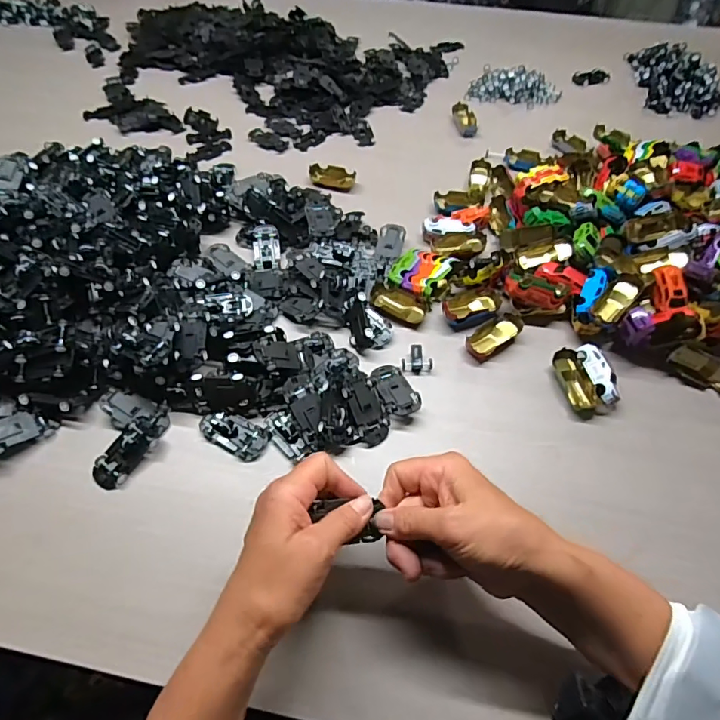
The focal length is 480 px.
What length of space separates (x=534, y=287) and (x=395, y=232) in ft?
0.596

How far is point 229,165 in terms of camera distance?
0.665m

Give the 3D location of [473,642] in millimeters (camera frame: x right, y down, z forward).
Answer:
(83, 206, 348)

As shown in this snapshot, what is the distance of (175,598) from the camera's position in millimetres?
381

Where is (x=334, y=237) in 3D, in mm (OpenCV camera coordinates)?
(-30, -145, 562)

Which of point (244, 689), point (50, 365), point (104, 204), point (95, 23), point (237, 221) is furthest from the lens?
point (95, 23)

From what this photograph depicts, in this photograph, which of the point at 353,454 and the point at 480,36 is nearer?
the point at 353,454

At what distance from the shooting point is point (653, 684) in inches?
10.72

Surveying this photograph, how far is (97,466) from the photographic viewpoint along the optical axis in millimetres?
419

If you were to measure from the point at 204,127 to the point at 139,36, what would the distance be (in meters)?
0.319

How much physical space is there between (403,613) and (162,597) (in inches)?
7.56

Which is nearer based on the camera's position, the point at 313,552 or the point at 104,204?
the point at 313,552

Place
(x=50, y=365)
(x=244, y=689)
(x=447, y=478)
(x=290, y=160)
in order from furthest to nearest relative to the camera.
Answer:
1. (x=290, y=160)
2. (x=50, y=365)
3. (x=447, y=478)
4. (x=244, y=689)

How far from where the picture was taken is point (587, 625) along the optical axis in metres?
0.291

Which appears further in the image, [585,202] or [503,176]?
[503,176]

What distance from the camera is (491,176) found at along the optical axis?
0.658 meters

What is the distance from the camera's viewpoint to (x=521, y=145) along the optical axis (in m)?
0.692

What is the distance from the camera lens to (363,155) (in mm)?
696

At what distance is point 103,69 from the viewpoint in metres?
0.822

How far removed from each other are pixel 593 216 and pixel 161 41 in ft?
2.579

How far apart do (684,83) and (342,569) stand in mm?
906

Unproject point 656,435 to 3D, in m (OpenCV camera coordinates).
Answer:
(0.282, 0.072, 0.454)

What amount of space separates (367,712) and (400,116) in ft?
2.475
